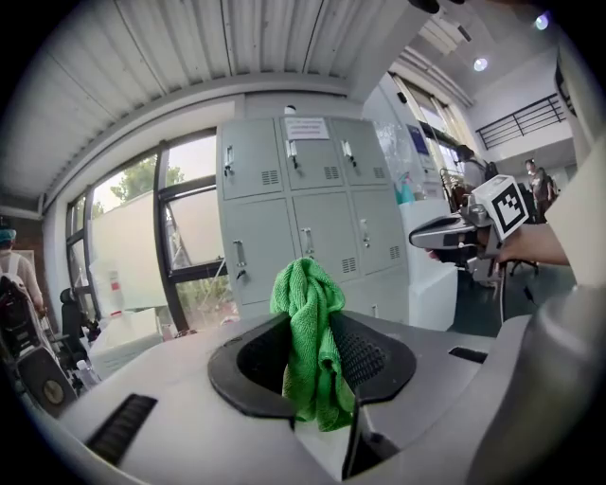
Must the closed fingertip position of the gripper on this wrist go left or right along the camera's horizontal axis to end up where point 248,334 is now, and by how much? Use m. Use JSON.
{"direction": "left", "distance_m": 0.036}

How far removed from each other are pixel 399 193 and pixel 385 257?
399 millimetres

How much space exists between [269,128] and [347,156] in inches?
17.04

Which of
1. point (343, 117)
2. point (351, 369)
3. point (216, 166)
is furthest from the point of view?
point (343, 117)

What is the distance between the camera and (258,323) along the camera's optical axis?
73mm

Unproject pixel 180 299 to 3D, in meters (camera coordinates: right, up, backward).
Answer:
(-1.342, -0.615, -1.189)

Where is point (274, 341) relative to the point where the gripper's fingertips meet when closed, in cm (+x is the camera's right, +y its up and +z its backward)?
(-2.6, -0.5, 3.6)

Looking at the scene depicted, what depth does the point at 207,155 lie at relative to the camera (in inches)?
49.38

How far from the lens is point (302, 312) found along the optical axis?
8.5 centimetres

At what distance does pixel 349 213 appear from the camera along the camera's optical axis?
681 millimetres

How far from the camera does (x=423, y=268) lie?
0.738 meters

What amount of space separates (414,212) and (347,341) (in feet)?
3.096

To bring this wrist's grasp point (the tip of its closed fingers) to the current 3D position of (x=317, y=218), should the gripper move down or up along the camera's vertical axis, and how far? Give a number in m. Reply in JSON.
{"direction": "up", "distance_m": 0.166}

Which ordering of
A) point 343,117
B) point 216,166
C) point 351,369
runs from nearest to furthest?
point 351,369 < point 216,166 < point 343,117

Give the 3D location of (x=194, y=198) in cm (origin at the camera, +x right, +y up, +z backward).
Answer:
(-115.8, 46.5, -124.5)

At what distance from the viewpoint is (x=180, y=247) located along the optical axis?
4.003 feet

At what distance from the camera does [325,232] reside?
0.657 metres

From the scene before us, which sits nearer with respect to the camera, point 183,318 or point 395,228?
point 395,228

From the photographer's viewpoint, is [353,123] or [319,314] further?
[353,123]

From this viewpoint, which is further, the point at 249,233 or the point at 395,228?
the point at 395,228

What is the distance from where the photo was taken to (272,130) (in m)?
0.610

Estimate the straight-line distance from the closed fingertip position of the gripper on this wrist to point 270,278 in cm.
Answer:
53.4

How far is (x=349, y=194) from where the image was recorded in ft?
2.236

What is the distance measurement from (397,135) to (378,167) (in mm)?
405

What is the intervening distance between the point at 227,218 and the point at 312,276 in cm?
59.8

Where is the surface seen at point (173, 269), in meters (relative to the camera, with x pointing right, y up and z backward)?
(-1.377, -0.281, -1.174)

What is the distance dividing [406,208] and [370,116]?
123.9 centimetres
